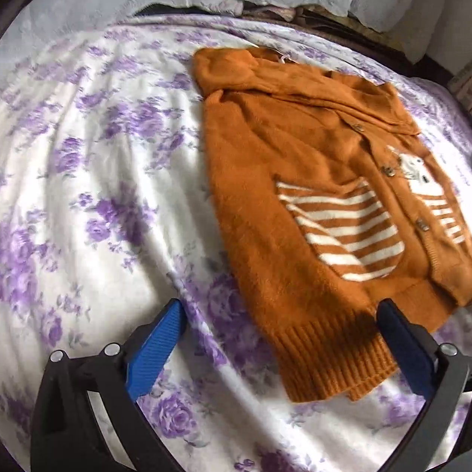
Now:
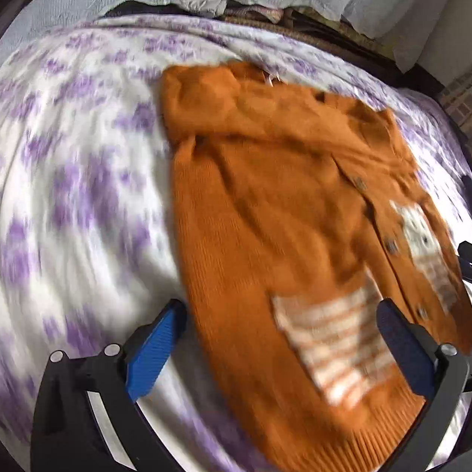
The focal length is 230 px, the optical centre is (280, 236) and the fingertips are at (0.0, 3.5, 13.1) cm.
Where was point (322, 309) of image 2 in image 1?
[321, 197]
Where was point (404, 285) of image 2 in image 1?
[402, 201]
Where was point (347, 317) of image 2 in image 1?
[345, 210]
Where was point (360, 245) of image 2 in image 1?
[357, 164]
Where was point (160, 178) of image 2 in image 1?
[195, 111]
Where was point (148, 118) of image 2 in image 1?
[184, 82]
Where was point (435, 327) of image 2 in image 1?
[437, 240]
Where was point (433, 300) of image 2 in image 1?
[434, 221]
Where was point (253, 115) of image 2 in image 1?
[268, 79]
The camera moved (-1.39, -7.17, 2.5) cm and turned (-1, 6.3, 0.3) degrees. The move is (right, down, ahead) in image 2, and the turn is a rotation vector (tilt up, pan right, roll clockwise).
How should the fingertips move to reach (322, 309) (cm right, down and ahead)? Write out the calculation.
Same point in image 1: (321, 197)
Lens distortion: small
With the camera's turn undone = (321, 197) rotated by (1, -6.3, -0.3) degrees = (295, 193)
Shift in y = 193 − 309 = -116 px
Pixels from centre = 193 − 236 = -43 px
Depth = (focal length × move down − pixels from centre × move ahead) / shift = (230 × (-7.17) − (-43) × 2.5) / (-116) = (-1649.1 − (-107.5)) / (-116) = -1541.6 / (-116) = 13.3 cm
Right of the camera ≈ 2.5 cm
Down from the camera ≈ 4.4 cm
Offset = (right, down, depth) − fingertips = (2.5, 4.4, 13.3) − (0.0, 3.5, 13.1) = (2.5, 0.9, 0.2) cm
Between the fingers? maybe
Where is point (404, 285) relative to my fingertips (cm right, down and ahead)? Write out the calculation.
Same point in image 1: (402, 201)
Lens distortion: too large to triangulate
Depth ≈ 15.7 cm
Right of the camera ≈ 9.6 cm
Down from the camera ≈ 3.8 cm
Offset = (right, down, depth) − fingertips = (9.6, 3.8, 15.7) − (0.0, 3.5, 13.1) = (9.6, 0.3, 2.6) cm
Between the fingers? no
